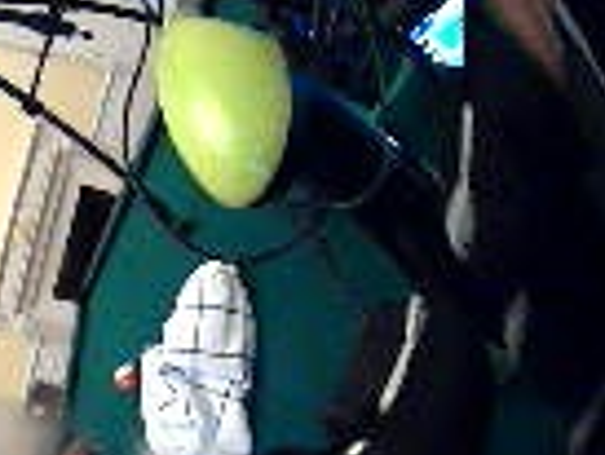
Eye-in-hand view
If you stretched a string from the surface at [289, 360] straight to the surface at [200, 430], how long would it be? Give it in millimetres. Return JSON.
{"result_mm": 121}
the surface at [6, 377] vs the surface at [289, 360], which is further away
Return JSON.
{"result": "surface at [6, 377]"}
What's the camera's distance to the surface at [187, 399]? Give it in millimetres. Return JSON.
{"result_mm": 338}
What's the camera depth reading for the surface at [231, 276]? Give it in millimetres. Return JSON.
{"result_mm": 441}
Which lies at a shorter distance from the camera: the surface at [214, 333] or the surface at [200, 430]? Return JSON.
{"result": "surface at [200, 430]"}
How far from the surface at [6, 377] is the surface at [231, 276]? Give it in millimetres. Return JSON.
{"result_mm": 2745}
